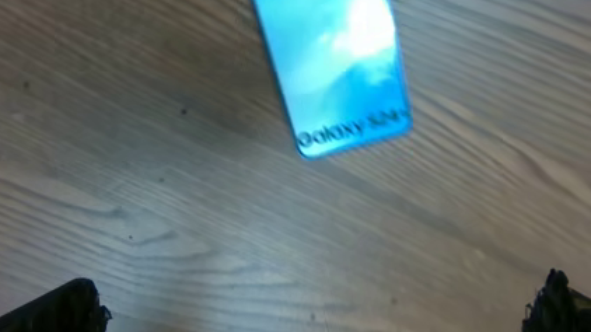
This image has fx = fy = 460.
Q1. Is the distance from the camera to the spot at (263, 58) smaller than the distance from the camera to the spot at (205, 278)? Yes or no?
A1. Yes

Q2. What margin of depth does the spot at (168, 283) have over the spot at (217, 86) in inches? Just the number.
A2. 2.0

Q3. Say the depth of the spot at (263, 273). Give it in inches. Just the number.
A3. 13.0

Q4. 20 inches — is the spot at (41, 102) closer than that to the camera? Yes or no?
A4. Yes

